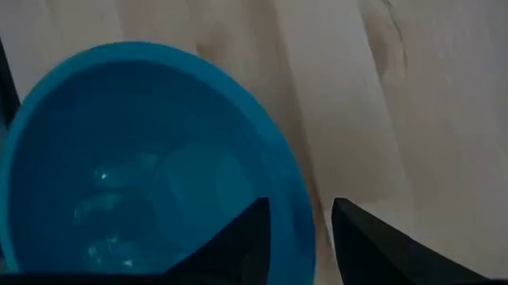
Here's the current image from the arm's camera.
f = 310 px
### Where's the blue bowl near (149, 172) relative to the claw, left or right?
Looks like left.

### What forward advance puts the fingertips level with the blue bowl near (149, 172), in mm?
Roughly 65 millimetres ahead of the tips.

